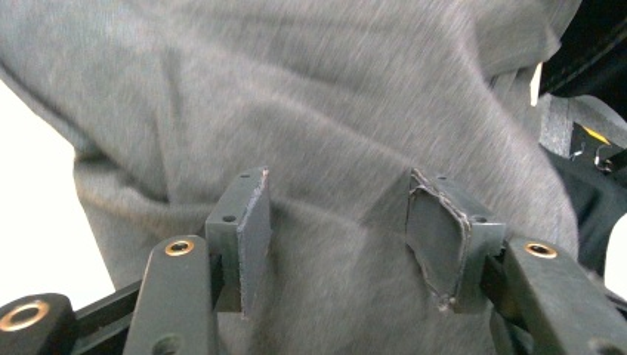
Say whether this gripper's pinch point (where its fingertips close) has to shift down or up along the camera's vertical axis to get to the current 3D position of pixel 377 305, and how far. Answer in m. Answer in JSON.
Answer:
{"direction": "down", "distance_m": 0.036}

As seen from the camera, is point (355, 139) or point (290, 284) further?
point (355, 139)

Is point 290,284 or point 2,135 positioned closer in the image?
point 290,284

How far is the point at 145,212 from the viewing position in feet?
0.377

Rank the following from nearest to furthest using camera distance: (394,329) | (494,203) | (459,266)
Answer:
(459,266), (394,329), (494,203)

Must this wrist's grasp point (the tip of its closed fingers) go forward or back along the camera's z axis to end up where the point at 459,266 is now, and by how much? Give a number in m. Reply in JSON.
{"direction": "back", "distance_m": 0.037}

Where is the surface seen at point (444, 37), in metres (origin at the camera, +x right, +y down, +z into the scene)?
(0.063, -0.067, 0.153)

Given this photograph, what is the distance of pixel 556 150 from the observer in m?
1.175

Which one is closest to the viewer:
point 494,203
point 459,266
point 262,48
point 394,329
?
point 459,266

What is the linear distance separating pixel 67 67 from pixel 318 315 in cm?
14.7

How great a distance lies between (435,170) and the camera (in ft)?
0.445

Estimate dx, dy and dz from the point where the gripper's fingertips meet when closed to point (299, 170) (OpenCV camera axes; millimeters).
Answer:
(-15, -10, 17)

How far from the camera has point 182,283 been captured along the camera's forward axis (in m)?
0.060

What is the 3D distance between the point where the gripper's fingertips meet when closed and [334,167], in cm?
1.9

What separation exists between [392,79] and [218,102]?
0.081 m

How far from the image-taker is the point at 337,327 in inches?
4.10

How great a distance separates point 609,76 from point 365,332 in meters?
1.326

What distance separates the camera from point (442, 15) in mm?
154

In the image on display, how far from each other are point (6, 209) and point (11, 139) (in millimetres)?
30

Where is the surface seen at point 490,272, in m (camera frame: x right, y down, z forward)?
(0.041, 0.022, 0.074)

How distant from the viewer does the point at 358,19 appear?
16.0cm

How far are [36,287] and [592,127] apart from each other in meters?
1.671

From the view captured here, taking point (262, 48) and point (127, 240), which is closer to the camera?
point (127, 240)

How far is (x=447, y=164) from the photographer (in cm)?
13.6

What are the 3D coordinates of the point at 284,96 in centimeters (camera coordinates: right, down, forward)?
(-1.3, -3.7, 14.6)

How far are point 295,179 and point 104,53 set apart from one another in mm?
102

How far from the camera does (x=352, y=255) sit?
0.115 metres
